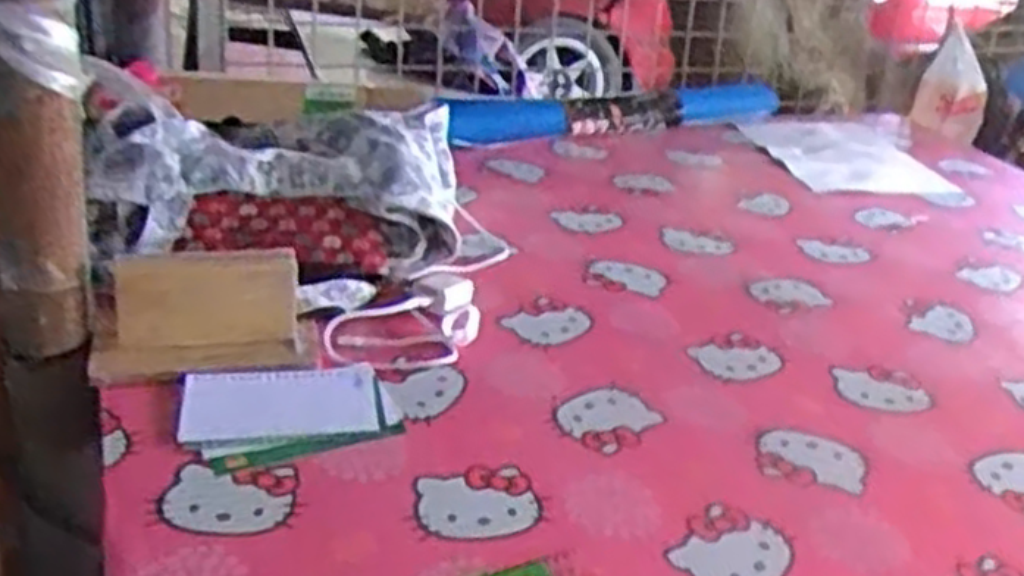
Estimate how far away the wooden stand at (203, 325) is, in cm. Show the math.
Edge pixels: (89, 358), (316, 336)
Real size ≈ 17.0 cm
Apparent size = √((316 - 89)² + (358 - 336)²) = 228 px
Focal length ≈ 1060 px
Depth = focal length · real size / apparent size = 1060 · 17.0 / 228 = 79.0 cm
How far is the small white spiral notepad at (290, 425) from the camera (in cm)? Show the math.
Edge pixels: (178, 424), (401, 413)
Real size ≈ 15.8 cm
Apparent size = √((401 - 178)² + (424 - 413)²) = 223 px
Depth = focal length · real size / apparent size = 1060 · 15.8 / 223 = 75.1 cm
